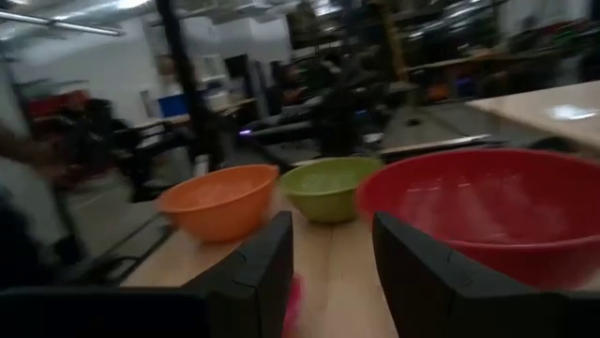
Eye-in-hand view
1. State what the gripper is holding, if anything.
Nothing visible between its fingers.
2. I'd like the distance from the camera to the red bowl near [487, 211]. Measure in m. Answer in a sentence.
The distance from the camera to the red bowl near [487, 211] is 0.392 m.
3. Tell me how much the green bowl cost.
Can't tell from the photo.
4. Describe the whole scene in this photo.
Three bowls, one orange, one green and one red, sit on a light wooden surface in front of two dark gripper fingers. A pinkish-red object is partly visible behind the left finger. The background is a blurry, cluttered room that looks like a workshop or lab, with dark equipment and overhead lights.
